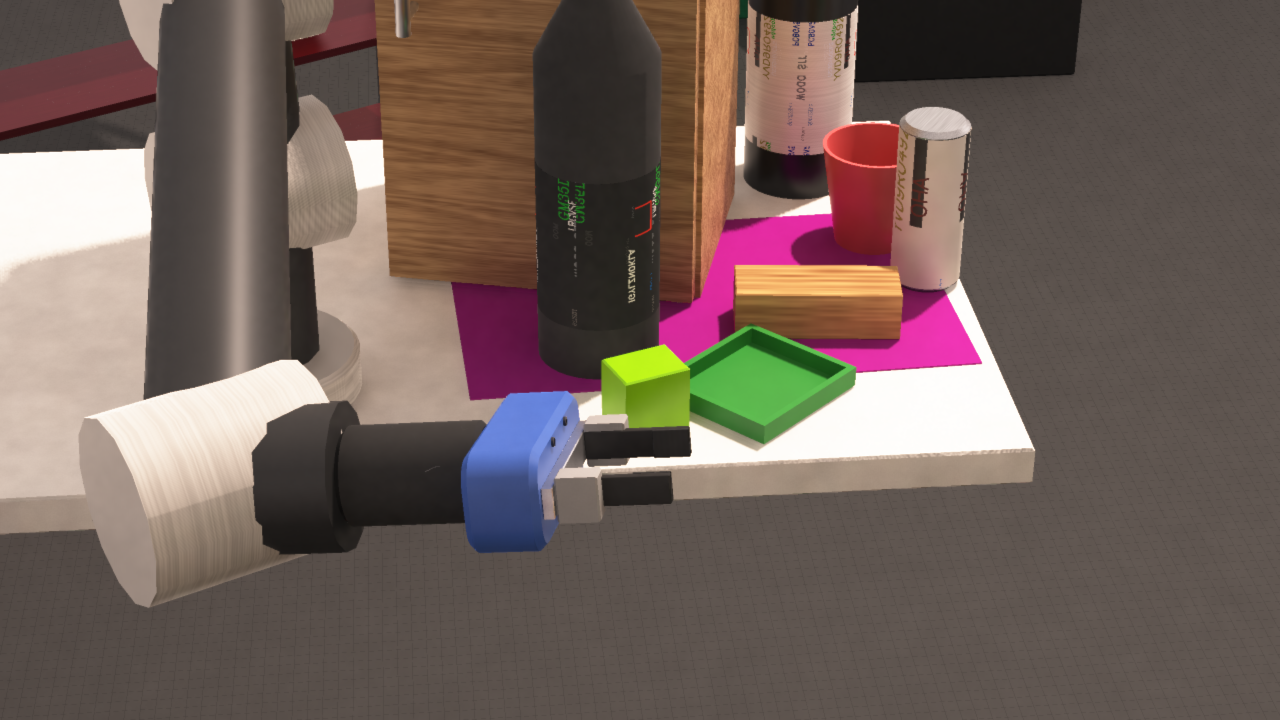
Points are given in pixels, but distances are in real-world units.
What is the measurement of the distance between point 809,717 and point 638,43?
974 millimetres

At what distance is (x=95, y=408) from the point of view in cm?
169.8

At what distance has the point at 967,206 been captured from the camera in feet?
11.059

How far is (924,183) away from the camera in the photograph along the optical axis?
1.795m

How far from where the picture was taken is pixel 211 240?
1.335m

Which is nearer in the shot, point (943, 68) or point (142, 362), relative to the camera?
point (142, 362)

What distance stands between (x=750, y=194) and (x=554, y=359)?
325mm

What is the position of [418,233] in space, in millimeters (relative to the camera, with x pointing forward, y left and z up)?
(1835, 168, 96)

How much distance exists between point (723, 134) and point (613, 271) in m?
0.240

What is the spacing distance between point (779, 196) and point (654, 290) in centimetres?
29.3

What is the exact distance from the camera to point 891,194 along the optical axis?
73.34 inches

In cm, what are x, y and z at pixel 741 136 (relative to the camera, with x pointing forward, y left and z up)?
(208.8, -8.7, 19.3)

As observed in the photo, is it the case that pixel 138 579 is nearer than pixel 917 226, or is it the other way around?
pixel 138 579

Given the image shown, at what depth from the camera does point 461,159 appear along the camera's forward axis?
179.7 cm

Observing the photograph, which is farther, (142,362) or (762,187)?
(762,187)

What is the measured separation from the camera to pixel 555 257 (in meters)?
1.695

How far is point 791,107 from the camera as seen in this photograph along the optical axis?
6.376ft
